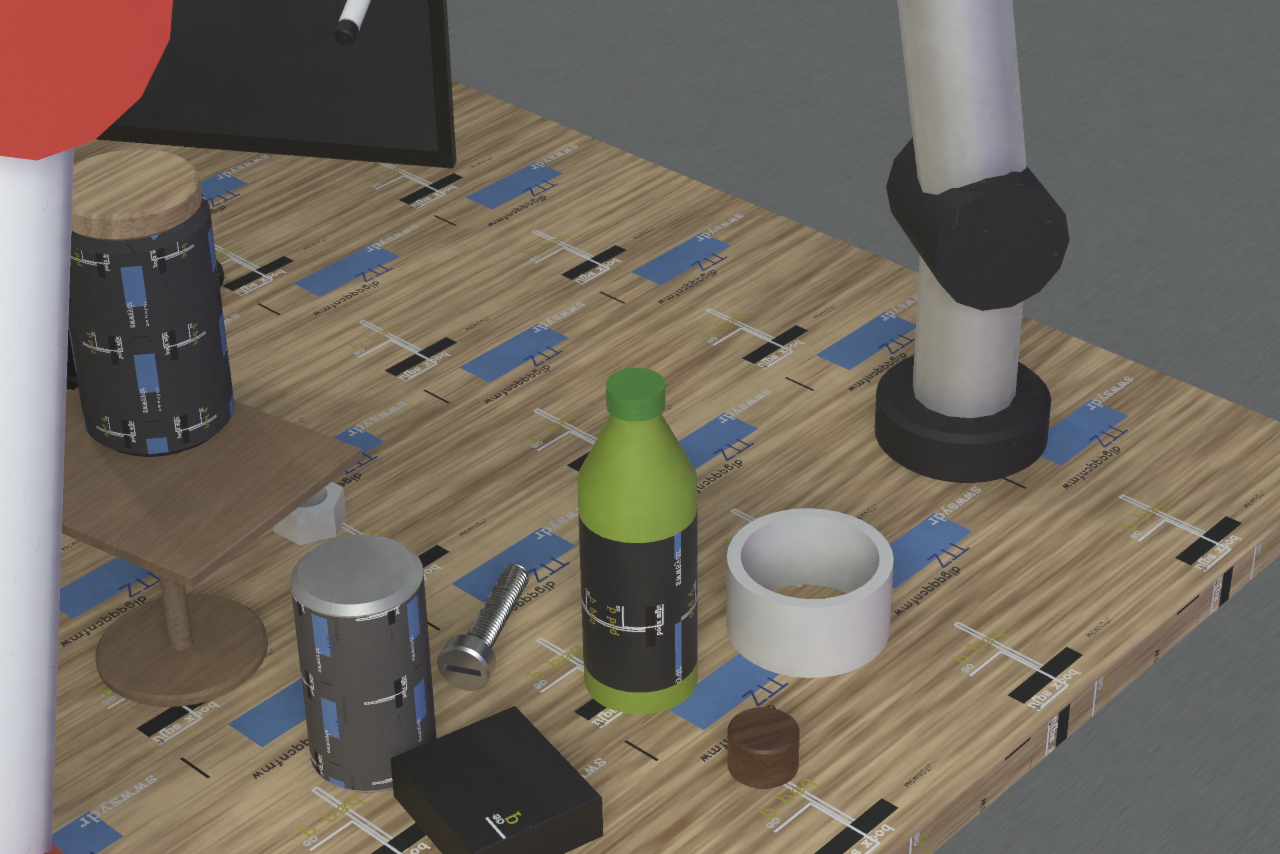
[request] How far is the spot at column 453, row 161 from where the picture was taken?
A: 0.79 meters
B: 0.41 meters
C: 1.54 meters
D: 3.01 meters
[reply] C: 1.54 meters
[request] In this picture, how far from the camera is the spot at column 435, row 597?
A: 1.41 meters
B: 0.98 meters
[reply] A: 1.41 meters
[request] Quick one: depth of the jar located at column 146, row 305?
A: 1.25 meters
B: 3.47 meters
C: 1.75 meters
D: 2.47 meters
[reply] A: 1.25 meters
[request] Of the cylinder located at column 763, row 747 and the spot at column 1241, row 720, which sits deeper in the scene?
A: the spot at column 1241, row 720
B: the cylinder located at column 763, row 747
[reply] A: the spot at column 1241, row 720
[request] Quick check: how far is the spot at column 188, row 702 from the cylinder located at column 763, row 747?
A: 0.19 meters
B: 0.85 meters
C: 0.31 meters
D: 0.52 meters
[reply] C: 0.31 meters
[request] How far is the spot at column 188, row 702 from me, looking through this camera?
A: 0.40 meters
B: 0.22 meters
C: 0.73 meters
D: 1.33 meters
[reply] D: 1.33 meters
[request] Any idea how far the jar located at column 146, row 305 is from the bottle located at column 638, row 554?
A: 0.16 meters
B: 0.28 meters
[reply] B: 0.28 meters
